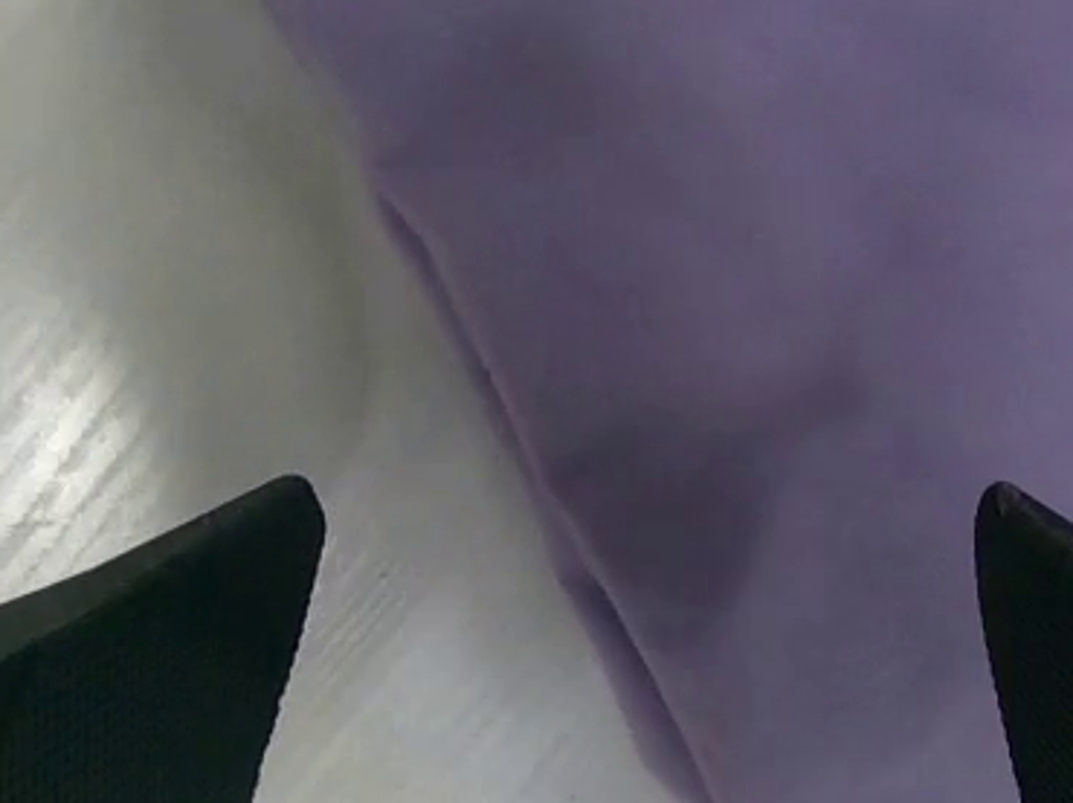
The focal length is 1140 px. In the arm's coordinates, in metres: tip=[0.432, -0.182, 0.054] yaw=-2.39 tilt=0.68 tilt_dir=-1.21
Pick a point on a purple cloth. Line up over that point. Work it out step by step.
Purple cloth: at (906, 85)
Where the gripper would land: (610, 461)
Offset right in the image ≈ 0.044 m
Offset up in the image ≈ 0.052 m
Image right, in the arm's axes = (cos(yaw), sin(yaw)) = (cos(-2.39), sin(-2.39)) = (-0.731, -0.683)
Image up, in the arm's axes = (-sin(yaw), cos(yaw)) = (0.683, -0.731)
Move = offset right × image right + offset up × image up = 0.044 × (-0.731, -0.683) + 0.052 × (0.683, -0.731) = (0.003, -0.068) m
New position = tip + move = (0.432, -0.182) + (0.003, -0.068) = (0.435, -0.250) m
Length of the move = √(0.003² + (-0.068)²) = 0.068 m
Already lined up (within 0.02 m)? 0.068 ≥ 0.02, so no
